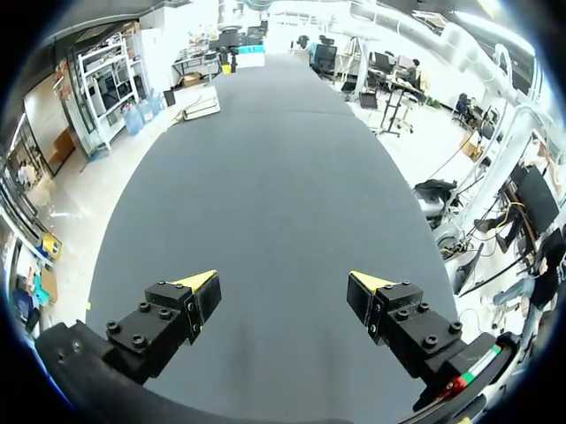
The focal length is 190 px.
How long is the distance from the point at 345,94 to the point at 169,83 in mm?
4486

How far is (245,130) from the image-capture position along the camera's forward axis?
0.491 meters

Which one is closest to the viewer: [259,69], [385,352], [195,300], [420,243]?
[195,300]

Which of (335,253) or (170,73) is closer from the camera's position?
(335,253)

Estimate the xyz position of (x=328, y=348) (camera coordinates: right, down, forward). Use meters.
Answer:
(0.059, 0.177, 0.187)

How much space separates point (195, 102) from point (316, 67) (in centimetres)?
435.5

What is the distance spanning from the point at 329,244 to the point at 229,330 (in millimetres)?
194

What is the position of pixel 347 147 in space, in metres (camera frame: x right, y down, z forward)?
(0.166, -0.164, 0.445)

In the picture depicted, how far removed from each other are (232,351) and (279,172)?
12.91 inches

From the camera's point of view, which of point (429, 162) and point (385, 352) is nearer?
point (385, 352)

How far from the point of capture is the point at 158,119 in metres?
2.530

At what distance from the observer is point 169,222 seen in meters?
0.300

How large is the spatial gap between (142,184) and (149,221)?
0.442ft

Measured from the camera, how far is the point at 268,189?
34.9 cm

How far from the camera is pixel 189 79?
12.024ft

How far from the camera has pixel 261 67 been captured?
118.5 cm

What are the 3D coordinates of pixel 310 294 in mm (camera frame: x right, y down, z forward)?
(38, 114, 234)

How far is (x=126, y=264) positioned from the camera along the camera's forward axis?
0.241 metres

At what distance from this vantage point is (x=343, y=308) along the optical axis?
8.67 inches

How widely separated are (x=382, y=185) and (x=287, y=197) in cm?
20.9

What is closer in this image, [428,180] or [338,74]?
[428,180]

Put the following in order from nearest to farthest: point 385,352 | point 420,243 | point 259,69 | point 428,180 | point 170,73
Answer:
point 385,352, point 420,243, point 428,180, point 259,69, point 170,73

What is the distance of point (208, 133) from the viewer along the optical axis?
0.486 metres
